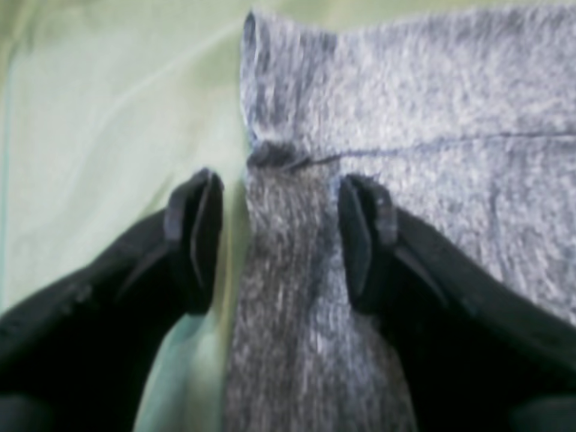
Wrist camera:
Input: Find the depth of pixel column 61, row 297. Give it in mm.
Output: Maybe 60 millimeters.
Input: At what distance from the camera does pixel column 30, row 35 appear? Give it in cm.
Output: Somewhere near 16.5 centimeters.
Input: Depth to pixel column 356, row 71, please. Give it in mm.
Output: Maybe 127 millimeters.
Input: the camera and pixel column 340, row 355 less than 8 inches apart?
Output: yes
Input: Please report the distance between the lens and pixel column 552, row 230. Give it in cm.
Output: It's 10.3 centimeters away.
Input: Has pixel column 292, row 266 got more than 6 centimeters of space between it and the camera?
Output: yes
